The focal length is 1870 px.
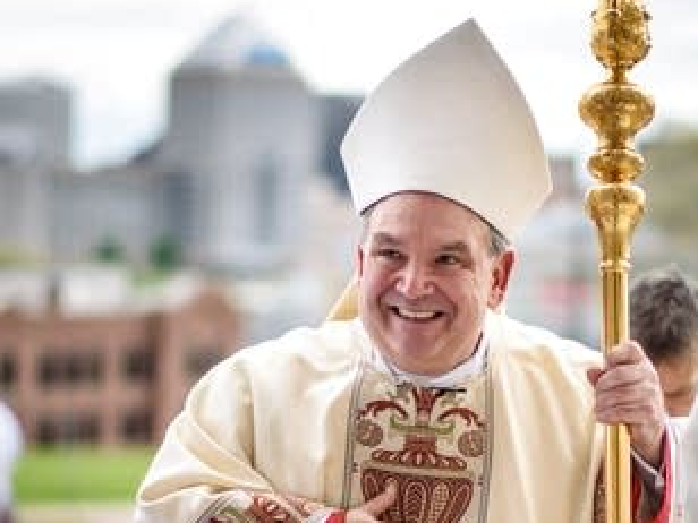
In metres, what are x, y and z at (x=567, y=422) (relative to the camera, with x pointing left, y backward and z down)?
(-0.42, -3.58, 0.31)

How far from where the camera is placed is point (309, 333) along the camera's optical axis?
147 inches

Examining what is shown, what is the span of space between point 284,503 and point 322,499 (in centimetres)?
13

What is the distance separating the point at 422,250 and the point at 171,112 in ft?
47.0

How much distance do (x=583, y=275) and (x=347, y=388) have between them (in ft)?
42.1

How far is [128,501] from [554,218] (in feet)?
15.9

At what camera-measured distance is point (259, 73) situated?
17039 millimetres

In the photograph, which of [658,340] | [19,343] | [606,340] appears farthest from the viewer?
[19,343]

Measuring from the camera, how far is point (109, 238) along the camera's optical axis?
59.3ft

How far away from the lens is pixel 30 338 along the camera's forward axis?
17.4 meters

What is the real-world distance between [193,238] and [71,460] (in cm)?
241

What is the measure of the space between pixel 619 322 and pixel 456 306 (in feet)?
1.00

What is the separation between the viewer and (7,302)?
56.4ft

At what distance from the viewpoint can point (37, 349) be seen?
17632 millimetres

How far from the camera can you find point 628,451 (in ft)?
10.9

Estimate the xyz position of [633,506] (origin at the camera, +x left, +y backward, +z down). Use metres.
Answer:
(-0.53, -3.43, 0.45)

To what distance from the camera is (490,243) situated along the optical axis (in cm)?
361

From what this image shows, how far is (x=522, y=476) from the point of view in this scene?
3.49 metres

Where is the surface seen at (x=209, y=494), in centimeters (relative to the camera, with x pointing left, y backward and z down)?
(26, -342, 43)

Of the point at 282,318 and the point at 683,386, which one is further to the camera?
the point at 282,318

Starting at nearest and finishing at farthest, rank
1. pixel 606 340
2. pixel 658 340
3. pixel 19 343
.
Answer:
pixel 606 340, pixel 658 340, pixel 19 343

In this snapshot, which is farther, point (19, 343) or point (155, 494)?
point (19, 343)

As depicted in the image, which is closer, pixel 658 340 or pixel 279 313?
pixel 658 340
